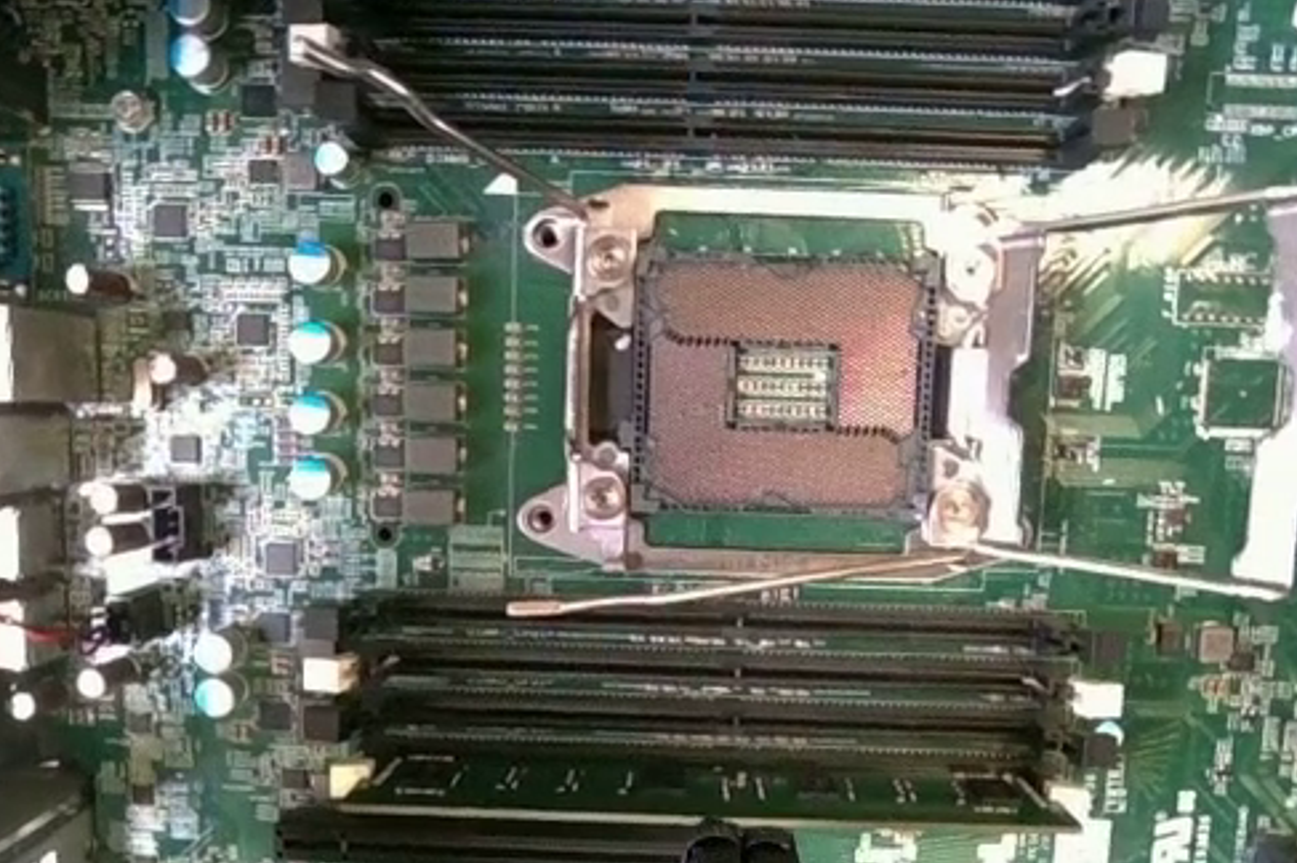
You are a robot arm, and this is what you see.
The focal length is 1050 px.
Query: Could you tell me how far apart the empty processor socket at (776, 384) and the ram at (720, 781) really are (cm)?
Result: Around 8.0 cm.
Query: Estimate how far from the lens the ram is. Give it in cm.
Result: 20.8 cm from the camera.
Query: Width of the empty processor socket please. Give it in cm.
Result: My estimate is 5.6 cm.
